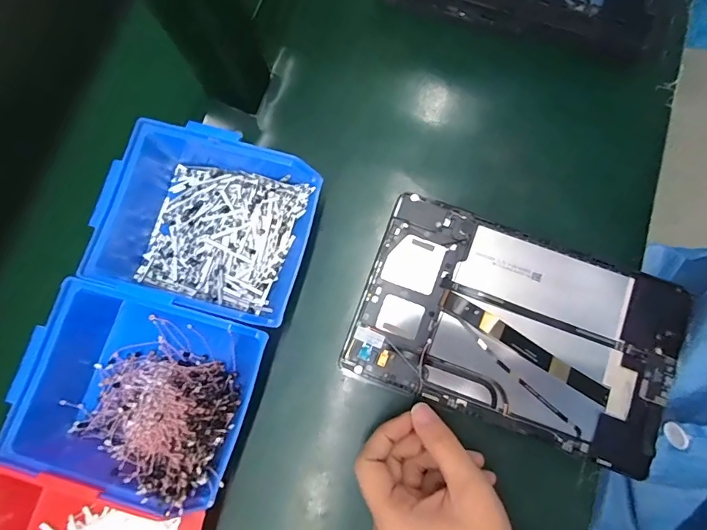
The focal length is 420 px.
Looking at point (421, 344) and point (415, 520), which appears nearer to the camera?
point (415, 520)

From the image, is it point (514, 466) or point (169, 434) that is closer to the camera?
point (169, 434)

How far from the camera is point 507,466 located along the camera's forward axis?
0.340 m

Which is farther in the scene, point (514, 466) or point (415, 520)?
point (514, 466)

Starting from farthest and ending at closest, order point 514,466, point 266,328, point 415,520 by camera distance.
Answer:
point 514,466 > point 266,328 > point 415,520

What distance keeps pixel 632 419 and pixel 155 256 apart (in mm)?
391

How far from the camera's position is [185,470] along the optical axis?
263 mm

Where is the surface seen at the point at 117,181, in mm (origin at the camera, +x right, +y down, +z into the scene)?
(-166, -59, 311)

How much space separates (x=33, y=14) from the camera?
599 millimetres

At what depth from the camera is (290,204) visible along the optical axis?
33.7 centimetres

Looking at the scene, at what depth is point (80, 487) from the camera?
269 mm

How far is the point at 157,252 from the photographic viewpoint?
35.5 cm

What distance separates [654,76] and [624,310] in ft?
0.713

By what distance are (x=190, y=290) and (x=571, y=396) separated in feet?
1.009

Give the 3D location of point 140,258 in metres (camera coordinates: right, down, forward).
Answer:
(-0.172, -0.006, 0.356)

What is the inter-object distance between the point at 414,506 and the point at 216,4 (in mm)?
337

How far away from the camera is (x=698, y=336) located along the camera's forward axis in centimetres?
29.7

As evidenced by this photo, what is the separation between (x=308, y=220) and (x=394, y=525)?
217 millimetres

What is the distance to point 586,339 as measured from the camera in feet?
1.047

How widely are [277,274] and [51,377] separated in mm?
172

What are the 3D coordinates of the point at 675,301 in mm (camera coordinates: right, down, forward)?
(252, 29, 316)

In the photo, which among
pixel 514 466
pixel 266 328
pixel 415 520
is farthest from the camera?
pixel 514 466

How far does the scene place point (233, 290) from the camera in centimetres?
33.4
